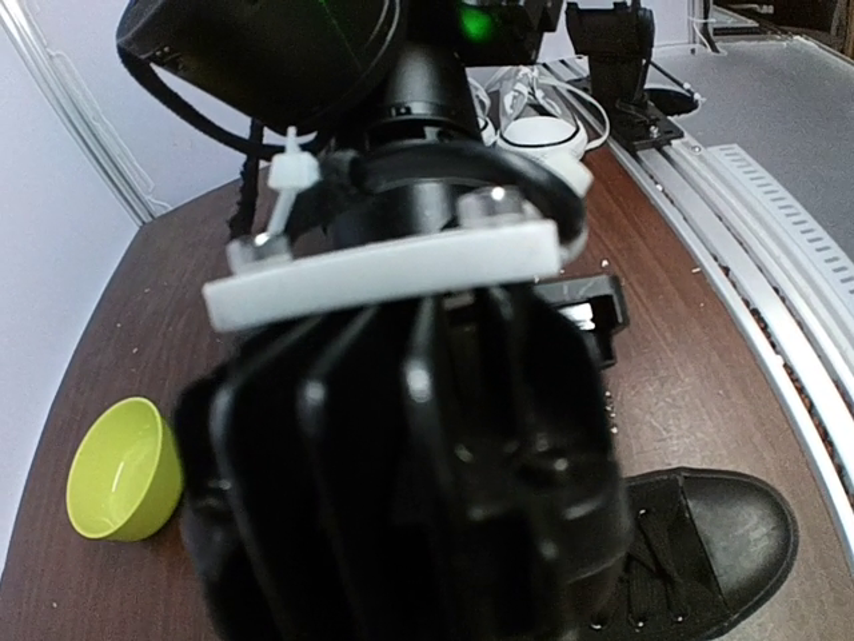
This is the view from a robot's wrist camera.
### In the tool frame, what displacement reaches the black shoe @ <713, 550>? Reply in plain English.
In the end effector's own frame, reaching the black shoe @ <713, 550> takes a move of 0.110 m right, 0.053 m down and 0.034 m forward.

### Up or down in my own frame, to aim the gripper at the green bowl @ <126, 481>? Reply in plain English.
In the end effector's frame, the vertical direction toward the green bowl @ <126, 481> is down.

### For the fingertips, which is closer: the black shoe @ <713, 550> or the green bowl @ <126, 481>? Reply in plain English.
The fingertips lie closer to one of the black shoe @ <713, 550> and the green bowl @ <126, 481>: the black shoe.

